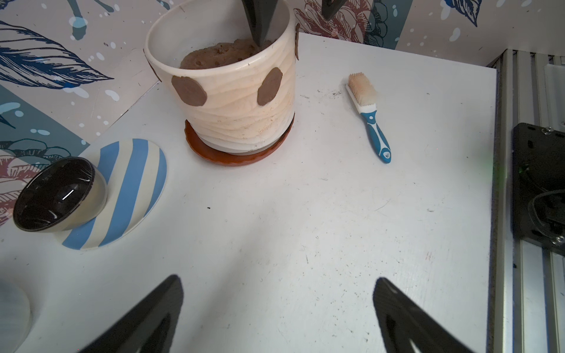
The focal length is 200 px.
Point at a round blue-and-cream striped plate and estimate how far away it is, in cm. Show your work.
Position in the image: (134, 183)
Edges: (97, 246), (135, 138)
Span in the image = sqrt((135 - 97)^2 + (246 - 138)^2) = 114 px
True span: about 19.7 cm
Distance = focal length * true span / span in the image = 200 * 19.7 / 114 = 34.6 cm
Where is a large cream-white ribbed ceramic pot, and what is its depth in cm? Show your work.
Position in the image: (244, 121)
Edges: (158, 77), (295, 77)
Span in the image = 295 - 158 = 137 px
True span: about 16.4 cm
Distance = focal length * true span / span in the image = 200 * 16.4 / 137 = 23.9 cm
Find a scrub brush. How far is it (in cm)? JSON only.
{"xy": [367, 107], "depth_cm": 37.2}
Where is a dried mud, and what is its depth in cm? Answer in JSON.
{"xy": [221, 56], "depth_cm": 30.5}
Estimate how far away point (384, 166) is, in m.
0.331
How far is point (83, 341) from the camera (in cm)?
25.3
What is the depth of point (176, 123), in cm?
43.0
